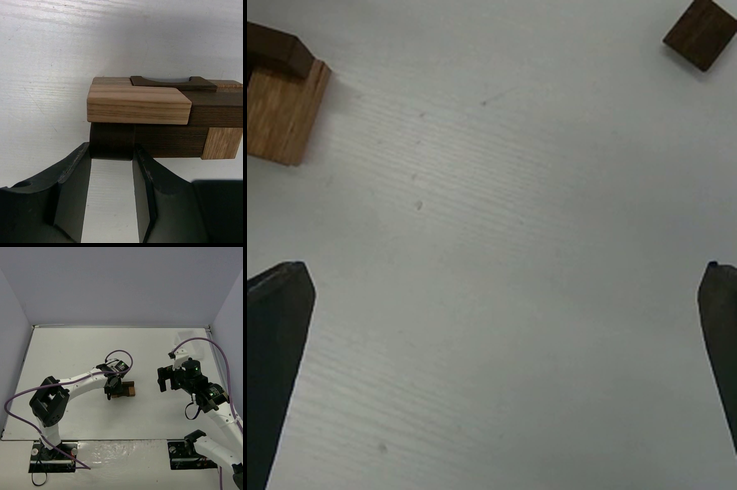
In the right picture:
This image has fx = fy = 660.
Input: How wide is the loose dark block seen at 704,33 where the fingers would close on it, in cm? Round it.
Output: 3cm
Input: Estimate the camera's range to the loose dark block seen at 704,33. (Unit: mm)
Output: 356mm
